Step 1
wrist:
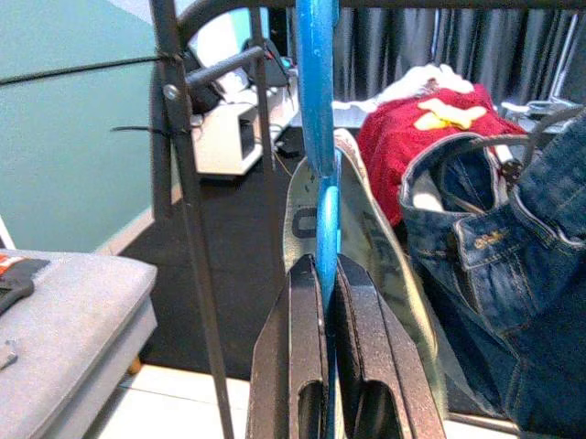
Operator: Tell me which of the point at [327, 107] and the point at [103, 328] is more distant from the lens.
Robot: The point at [103, 328] is deeper.
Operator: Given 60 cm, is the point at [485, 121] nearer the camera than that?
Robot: no
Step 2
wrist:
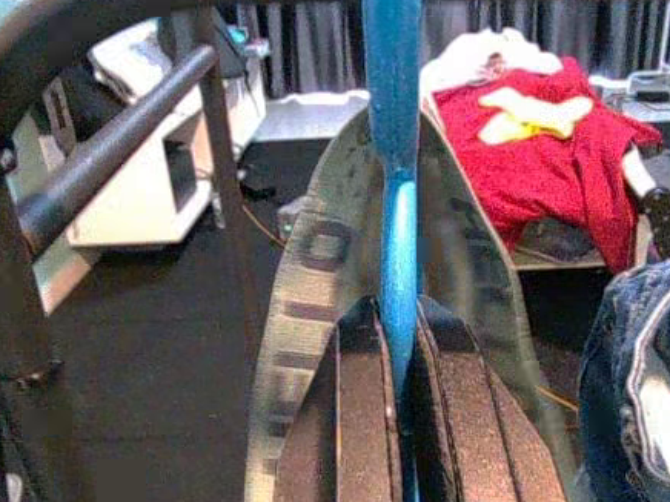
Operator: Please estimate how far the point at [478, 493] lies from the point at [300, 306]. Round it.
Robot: They're about 7 cm apart.
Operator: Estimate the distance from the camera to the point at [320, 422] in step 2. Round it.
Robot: That's 8 cm.
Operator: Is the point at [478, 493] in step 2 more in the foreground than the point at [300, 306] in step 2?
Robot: yes
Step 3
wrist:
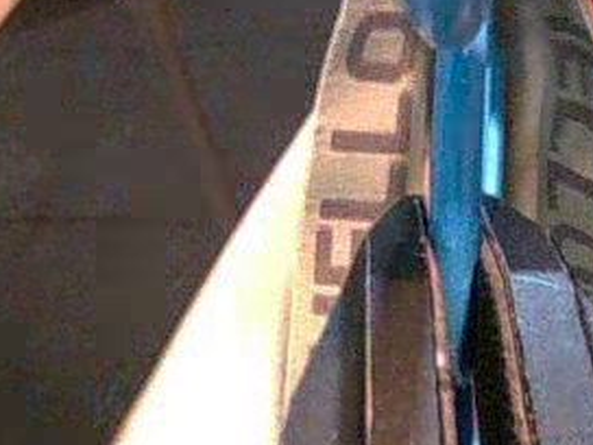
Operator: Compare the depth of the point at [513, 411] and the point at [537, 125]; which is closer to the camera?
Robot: The point at [513, 411] is nearer.
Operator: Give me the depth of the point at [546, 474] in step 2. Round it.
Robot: It's roughly 7 cm from the lens.
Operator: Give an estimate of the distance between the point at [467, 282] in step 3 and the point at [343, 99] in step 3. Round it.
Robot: They're about 5 cm apart.
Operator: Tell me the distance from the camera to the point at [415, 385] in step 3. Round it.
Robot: 8 cm.
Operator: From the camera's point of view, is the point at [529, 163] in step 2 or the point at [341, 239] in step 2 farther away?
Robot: That would be the point at [529, 163] in step 2.
